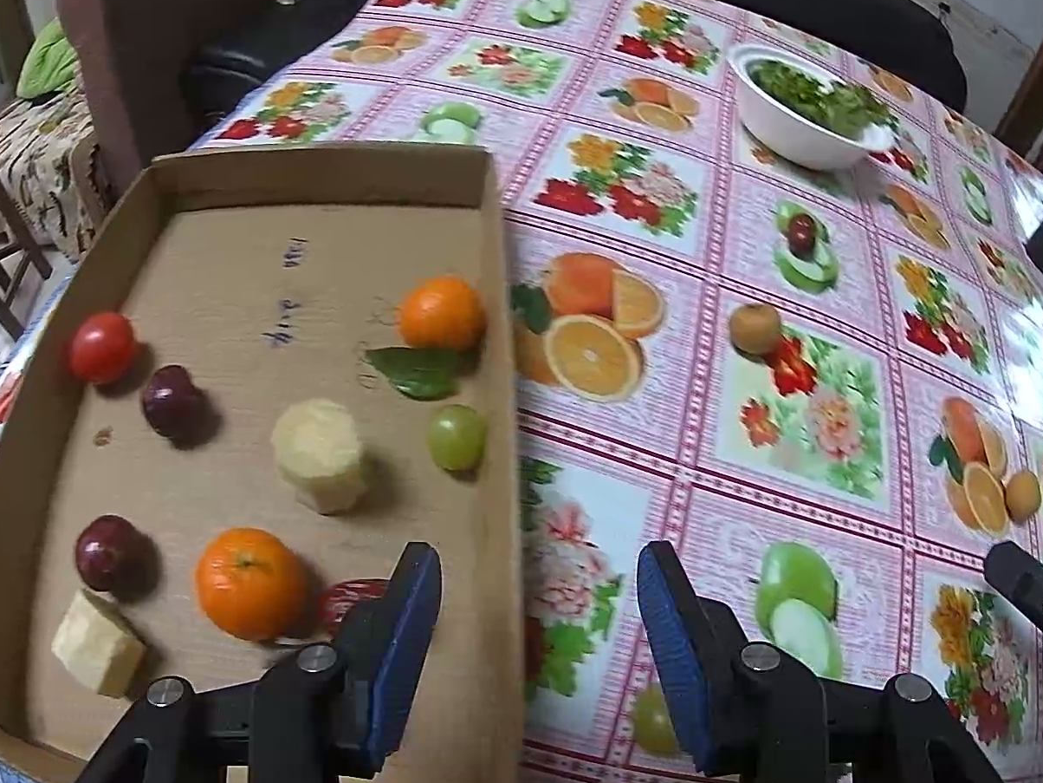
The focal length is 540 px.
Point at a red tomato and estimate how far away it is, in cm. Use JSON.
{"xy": [104, 343], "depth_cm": 17.3}
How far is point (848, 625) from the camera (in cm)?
18.6
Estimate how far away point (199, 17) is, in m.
0.85
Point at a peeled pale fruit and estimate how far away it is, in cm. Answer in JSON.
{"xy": [315, 440], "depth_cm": 16.1}
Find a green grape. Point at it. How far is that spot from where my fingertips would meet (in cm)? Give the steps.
Where the fingertips would meet: at (536, 556), depth ≈ 13.1 cm
Green grape: at (456, 429), depth ≈ 18.9 cm
Ahead = object depth - fingertip depth = 18.9 - 13.1 = 5.8 cm
Right of the fingertips ≈ -2.9 cm
Down from the fingertips ≈ -3.0 cm
Total distance = sqrt(ahead^2 + right^2 + down^2) = sqrt(5.8^2 + (-2.9)^2 + (-3.0)^2) = 7.1 cm
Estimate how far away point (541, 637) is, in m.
0.18
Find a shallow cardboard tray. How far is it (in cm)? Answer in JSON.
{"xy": [210, 249], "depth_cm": 23.9}
